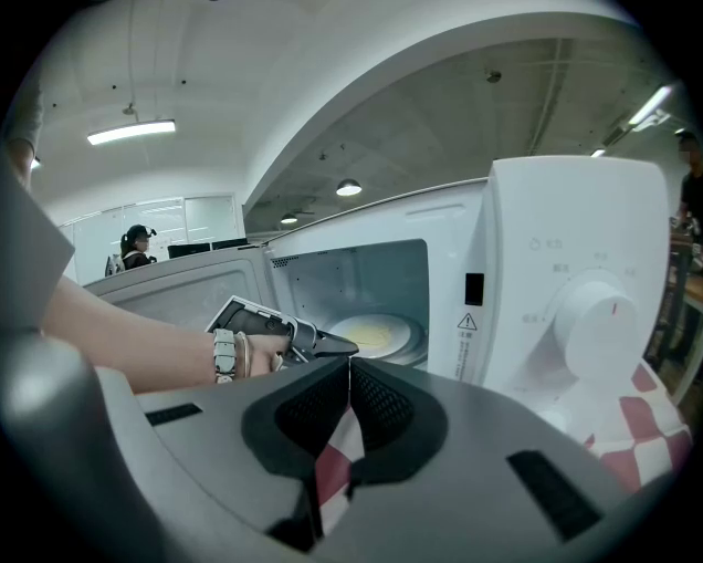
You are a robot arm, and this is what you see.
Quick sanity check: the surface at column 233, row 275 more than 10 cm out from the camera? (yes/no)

Yes.

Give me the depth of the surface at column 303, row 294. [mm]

Around 374 mm.

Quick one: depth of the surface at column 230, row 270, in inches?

Around 9.8 in.

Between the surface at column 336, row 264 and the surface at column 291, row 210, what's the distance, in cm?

Around 579.4 cm.

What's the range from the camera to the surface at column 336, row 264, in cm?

Around 44.1 cm.

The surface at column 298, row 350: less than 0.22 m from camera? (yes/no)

Yes.

